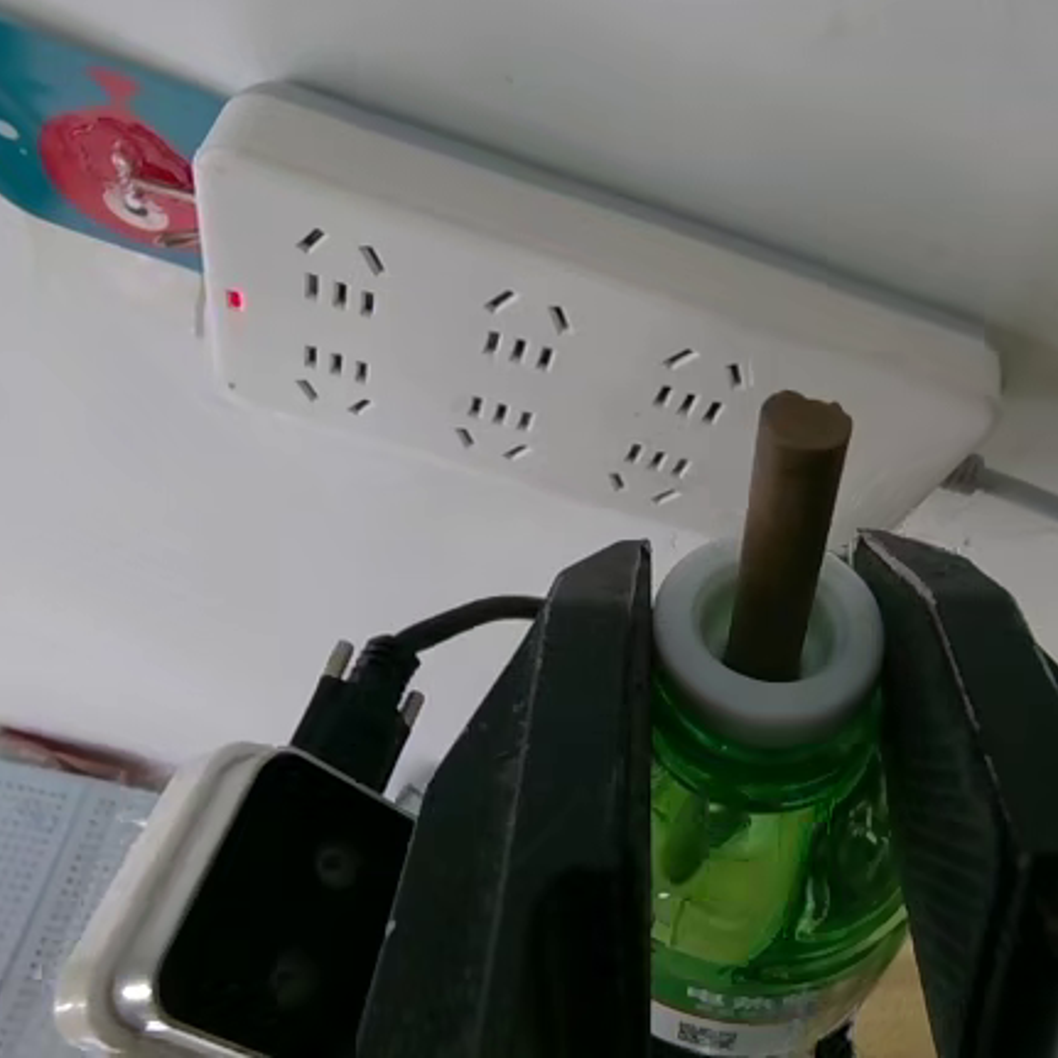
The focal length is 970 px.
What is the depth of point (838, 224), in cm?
21.4
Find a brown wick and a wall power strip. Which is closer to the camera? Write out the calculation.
Brown wick: at (781, 524), depth ≈ 7.7 cm
Wall power strip: at (600, 349), depth ≈ 21.8 cm
Depths: 7.7 < 21.8
Closer to the camera: brown wick
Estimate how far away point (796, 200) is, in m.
0.211
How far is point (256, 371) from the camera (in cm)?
24.3
